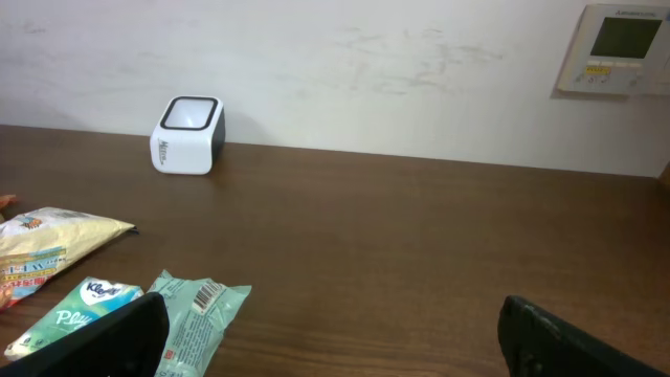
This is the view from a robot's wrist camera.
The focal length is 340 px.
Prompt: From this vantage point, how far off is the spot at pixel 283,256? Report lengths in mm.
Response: 374

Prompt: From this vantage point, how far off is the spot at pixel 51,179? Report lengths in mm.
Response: 487

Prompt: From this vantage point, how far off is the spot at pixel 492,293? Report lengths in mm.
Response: 343

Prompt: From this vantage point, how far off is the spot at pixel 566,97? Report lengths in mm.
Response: 564

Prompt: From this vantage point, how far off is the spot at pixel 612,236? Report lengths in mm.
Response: 451

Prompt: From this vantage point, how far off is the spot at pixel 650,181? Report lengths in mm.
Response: 612

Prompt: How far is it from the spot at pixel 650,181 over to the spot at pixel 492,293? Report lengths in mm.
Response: 509

